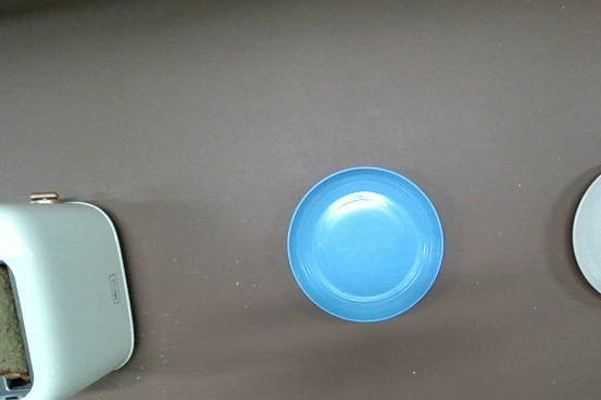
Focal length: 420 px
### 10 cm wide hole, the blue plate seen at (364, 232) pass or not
No

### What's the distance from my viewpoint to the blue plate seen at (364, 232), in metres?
Depth: 0.551 m.

